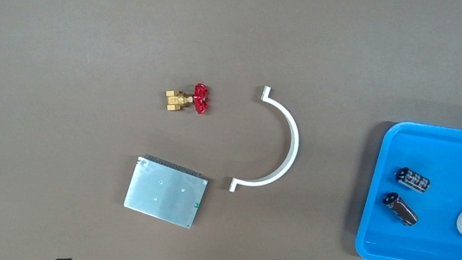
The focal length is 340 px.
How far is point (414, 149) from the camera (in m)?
0.61
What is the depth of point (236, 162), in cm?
62.7
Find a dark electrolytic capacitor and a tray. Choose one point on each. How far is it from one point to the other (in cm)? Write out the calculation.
Dark electrolytic capacitor: at (393, 200), depth ≈ 60.4 cm
Tray: at (433, 245), depth ≈ 63.9 cm
Difference in the image plane ≈ 13.6 cm
Depth difference = 63.9 - 60.4 = 3.5 cm
Total distance = √(difference in the image plane² + depth difference²) = √(13.6² + 3.5²) = 14.0 cm
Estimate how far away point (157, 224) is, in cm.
65.7
